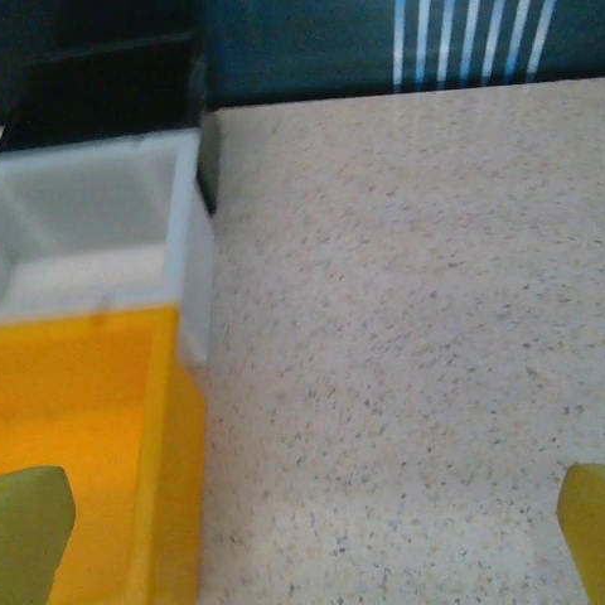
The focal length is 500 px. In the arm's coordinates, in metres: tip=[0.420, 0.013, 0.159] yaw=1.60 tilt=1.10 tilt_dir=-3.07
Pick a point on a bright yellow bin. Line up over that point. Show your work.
Bright yellow bin: pixel (91, 396)
Where the gripper would land: (344, 594)
Offset right in the picture ≈ -0.129 m
Offset up in the picture ≈ 0.091 m
Picture right, in the arm's axes = (cos(yaw), sin(yaw)) = (cos(1.60), sin(1.60)) = (-0.029, 1.000)
Picture up, in the arm's axes = (-sin(yaw), cos(yaw)) = (-1.000, -0.029)
Move = offset right * picture right + offset up * picture up = -0.129 * (-0.029, 1.000) + 0.091 * (-1.000, -0.029) = (-0.087, -0.132) m
New position = tip + move = (0.420, 0.013) + (-0.087, -0.132) = (0.333, -0.119) m
Length of the move = sqrt((-0.087)^2 + (-0.132)^2) = 0.158 m
Lined up already (within 0.02 m)? 0.158 >= 0.02, so no
